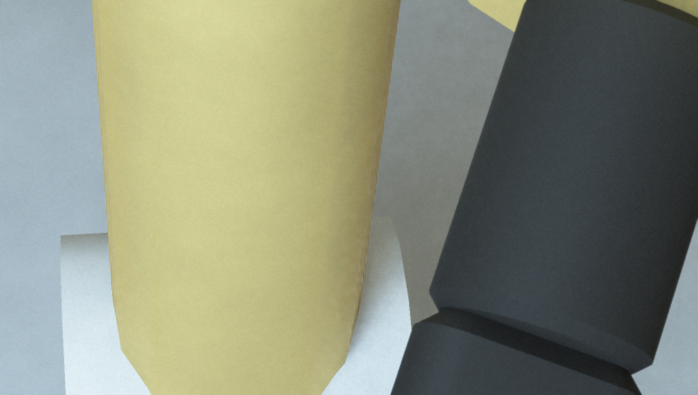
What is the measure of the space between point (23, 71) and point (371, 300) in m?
0.353

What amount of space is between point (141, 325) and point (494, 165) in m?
0.275

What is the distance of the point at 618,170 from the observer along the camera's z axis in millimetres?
423

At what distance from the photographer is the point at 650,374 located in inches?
36.93

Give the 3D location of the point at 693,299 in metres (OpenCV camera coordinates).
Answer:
(0.150, 0.044, 0.965)

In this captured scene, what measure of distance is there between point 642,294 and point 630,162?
1.00 inches

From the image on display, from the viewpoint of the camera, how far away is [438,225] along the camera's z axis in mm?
986

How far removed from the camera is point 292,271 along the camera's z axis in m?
0.638

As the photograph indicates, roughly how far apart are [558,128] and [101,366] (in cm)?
32.6

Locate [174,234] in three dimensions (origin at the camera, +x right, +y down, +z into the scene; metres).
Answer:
(-0.049, 0.011, 0.622)

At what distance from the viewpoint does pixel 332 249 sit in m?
0.642

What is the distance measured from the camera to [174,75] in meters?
0.552

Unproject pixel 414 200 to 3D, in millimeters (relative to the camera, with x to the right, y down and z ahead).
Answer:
(29, 1, 995)

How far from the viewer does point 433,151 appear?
39.92 inches

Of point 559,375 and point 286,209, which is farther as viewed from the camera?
point 286,209

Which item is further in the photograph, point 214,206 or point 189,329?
point 189,329

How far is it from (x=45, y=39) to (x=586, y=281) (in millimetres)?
664

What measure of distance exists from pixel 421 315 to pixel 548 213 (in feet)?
1.750

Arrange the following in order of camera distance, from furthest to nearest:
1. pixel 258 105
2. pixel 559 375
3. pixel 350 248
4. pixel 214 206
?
1. pixel 350 248
2. pixel 214 206
3. pixel 258 105
4. pixel 559 375

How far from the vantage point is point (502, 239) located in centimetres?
42.4

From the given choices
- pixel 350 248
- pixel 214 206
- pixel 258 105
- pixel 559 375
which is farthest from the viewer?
pixel 350 248

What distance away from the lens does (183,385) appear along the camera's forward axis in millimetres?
702

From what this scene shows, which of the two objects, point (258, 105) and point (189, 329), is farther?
point (189, 329)
